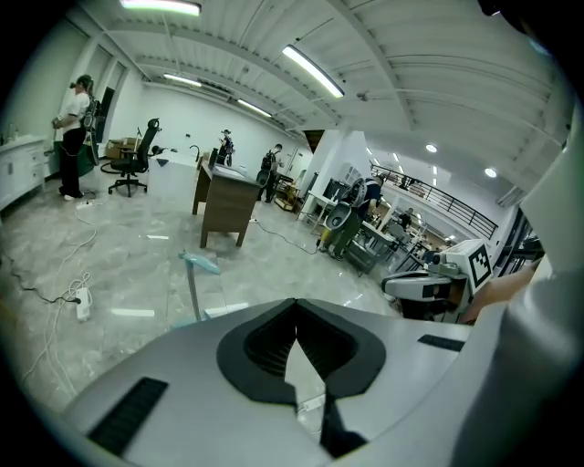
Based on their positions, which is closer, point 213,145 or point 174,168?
point 174,168

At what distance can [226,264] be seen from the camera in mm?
1211

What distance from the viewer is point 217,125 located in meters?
3.96

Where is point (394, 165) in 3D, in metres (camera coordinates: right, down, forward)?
(3.857, -2.559, 4.192)

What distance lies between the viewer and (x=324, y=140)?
382.2 cm

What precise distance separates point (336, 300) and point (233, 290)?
1.08 metres

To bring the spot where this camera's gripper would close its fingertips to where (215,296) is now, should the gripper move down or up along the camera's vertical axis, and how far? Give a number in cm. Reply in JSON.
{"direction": "down", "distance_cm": 41.9}

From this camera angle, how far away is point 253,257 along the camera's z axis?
1481 mm

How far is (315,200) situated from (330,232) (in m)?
1.36

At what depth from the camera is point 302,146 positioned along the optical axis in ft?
18.45

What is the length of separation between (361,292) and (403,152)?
153.04 inches

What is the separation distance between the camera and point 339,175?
4.01 meters

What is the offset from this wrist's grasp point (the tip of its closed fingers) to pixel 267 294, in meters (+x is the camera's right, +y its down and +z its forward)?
(-0.222, 0.480, 1.023)

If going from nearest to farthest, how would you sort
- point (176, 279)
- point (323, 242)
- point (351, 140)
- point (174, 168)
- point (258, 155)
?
point (176, 279) → point (174, 168) → point (323, 242) → point (351, 140) → point (258, 155)

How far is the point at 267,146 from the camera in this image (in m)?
5.35

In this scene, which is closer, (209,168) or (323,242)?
(209,168)

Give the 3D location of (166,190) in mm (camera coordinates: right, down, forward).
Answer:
(-1936, -663, 1631)

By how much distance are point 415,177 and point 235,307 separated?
650.5 cm

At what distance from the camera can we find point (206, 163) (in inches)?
49.14

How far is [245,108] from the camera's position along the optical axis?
391.0cm

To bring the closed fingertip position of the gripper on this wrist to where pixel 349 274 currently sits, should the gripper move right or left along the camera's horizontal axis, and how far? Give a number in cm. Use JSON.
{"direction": "right", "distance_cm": 92.1}

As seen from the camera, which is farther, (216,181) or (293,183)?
(293,183)

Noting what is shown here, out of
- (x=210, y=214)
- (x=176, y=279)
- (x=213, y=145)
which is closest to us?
(x=176, y=279)

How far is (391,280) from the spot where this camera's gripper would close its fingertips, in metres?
0.17

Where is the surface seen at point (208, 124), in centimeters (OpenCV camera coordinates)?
(-305.3, -396.7, 377.4)

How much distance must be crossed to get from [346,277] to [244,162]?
5.69 metres

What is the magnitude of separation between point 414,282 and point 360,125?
4036 mm
